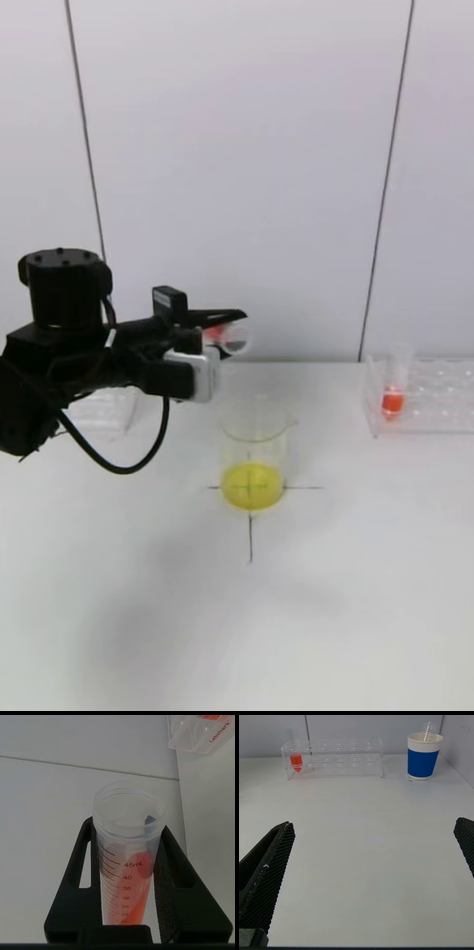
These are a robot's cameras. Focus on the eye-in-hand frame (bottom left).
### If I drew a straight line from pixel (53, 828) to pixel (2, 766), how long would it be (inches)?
About 6.1 in

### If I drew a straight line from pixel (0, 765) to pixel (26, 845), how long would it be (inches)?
About 6.5 in

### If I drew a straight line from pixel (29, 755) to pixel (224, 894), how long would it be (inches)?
About 16.1 in

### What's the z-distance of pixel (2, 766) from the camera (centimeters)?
About 37.5 cm

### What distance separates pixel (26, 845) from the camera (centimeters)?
About 34.3 cm

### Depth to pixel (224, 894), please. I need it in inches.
About 12.2 in

